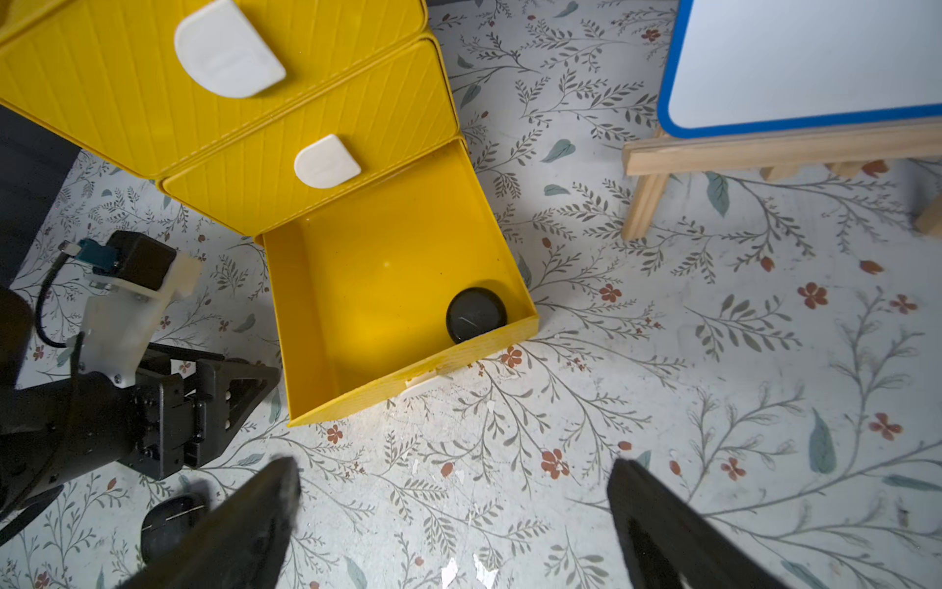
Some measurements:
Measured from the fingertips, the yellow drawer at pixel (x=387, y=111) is eight inches away.
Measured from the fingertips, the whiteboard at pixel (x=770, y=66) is nine inches away.
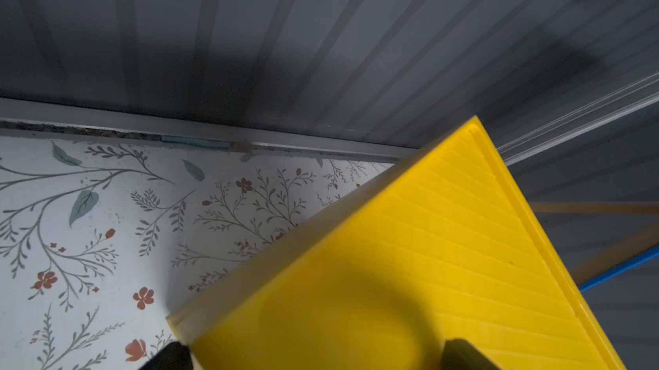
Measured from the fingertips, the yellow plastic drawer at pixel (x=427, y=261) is two inches away.
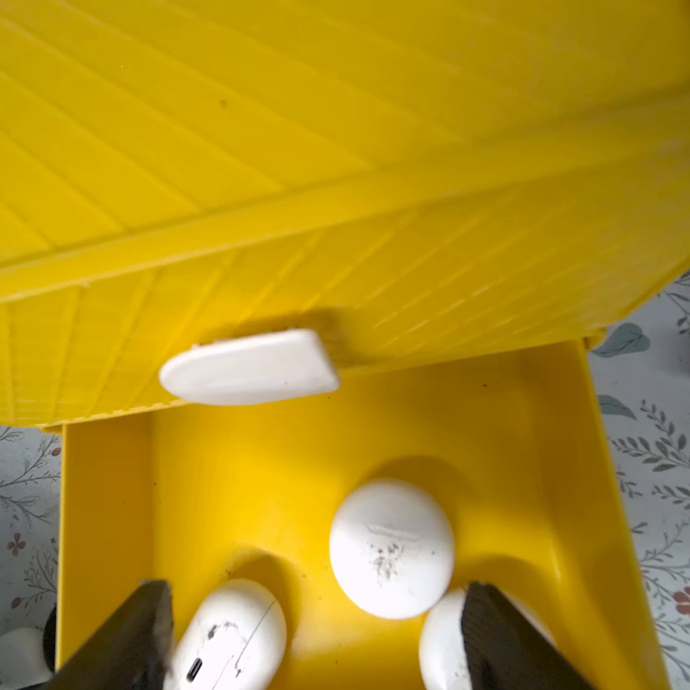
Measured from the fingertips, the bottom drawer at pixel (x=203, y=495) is five inches away.
